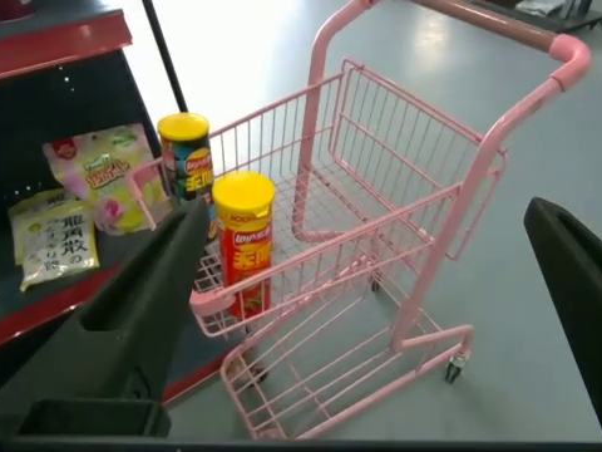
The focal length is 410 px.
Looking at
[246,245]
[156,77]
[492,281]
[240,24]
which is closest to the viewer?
[246,245]

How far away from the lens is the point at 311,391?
108.9 centimetres

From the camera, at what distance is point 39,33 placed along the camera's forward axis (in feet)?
1.753

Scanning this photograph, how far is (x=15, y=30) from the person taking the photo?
1.755 feet

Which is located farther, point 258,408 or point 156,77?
point 156,77

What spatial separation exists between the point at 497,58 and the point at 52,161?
2.512 metres

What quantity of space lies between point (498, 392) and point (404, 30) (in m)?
2.432

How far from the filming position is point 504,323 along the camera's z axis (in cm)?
121.3

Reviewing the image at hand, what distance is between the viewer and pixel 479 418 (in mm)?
1041

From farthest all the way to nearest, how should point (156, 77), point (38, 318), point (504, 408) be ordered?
point (156, 77) → point (504, 408) → point (38, 318)

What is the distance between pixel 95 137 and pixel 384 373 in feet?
2.912

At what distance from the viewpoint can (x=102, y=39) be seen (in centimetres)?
56.4

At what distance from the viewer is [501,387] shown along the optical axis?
109.0 centimetres

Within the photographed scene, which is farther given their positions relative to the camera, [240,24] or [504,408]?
[240,24]

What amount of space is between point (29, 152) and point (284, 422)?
2.766 ft

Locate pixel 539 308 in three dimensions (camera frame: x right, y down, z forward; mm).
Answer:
(750, 261, 1241)

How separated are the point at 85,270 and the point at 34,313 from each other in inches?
4.22

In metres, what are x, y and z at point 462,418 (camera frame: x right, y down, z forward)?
(0.420, 0.506, 1.045)

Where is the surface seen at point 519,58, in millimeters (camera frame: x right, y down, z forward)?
(1337, -1025, 2431)

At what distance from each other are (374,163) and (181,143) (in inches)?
49.06

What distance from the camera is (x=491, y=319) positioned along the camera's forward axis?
4.019 ft

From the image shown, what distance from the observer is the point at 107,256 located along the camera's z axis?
81.9cm

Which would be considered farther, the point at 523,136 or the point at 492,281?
the point at 523,136
